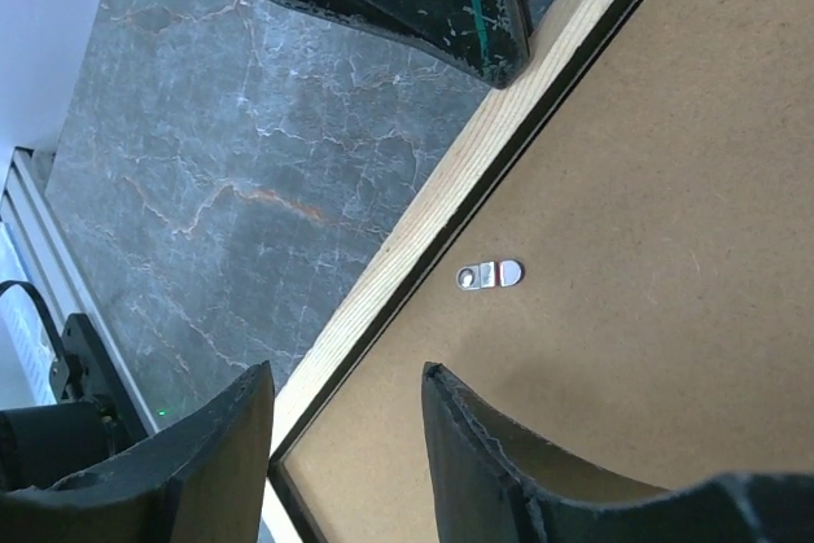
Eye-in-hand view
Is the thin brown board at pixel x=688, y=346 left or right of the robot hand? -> Right.
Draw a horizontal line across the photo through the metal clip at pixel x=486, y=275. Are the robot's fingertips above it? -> No.
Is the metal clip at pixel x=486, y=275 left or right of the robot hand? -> Right.
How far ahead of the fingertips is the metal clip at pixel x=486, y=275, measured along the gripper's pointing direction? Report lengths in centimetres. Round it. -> 4 centimeters.
